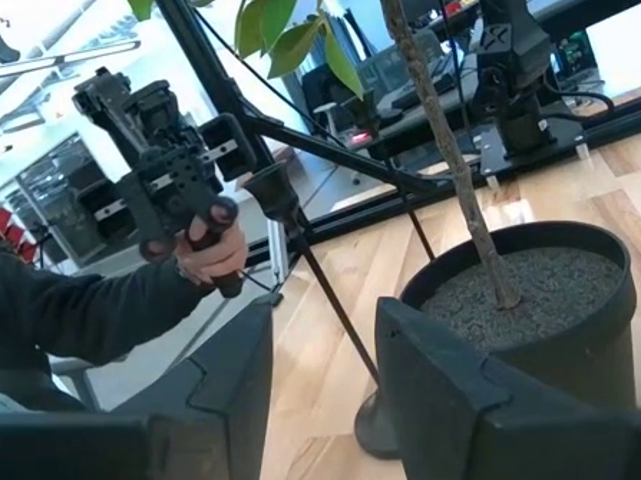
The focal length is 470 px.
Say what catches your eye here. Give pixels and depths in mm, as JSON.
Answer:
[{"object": "black pot", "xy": [534, 321], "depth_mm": 245}]

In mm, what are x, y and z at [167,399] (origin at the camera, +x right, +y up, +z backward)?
(-20, -21, -59)

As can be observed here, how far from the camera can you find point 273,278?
71.7 cm

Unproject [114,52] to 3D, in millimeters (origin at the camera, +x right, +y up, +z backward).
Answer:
(-1684, 1530, -3638)

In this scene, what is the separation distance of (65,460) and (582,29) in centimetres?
100.9

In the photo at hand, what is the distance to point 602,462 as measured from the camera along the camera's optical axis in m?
0.04

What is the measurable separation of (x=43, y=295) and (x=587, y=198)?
616mm

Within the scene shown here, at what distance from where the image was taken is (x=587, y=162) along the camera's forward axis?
57.5 cm

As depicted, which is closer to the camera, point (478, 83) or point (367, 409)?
point (367, 409)

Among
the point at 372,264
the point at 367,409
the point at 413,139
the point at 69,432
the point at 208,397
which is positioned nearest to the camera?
the point at 69,432

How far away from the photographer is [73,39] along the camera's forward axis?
3510 mm

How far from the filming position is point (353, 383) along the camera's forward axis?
411mm

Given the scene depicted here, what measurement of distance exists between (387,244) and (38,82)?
381.3 cm

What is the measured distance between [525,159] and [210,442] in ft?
2.15

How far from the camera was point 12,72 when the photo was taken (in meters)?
3.30

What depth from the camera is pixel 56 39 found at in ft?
11.32

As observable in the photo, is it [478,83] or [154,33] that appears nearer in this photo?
[478,83]

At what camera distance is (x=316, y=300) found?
1.947ft
